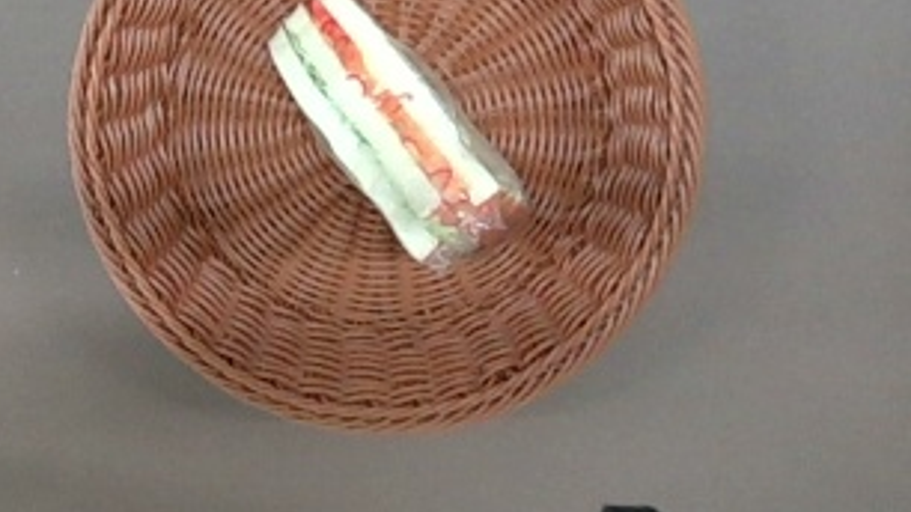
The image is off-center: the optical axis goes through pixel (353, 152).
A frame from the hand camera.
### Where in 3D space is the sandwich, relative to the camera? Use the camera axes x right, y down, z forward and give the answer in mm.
(17, -12, 490)

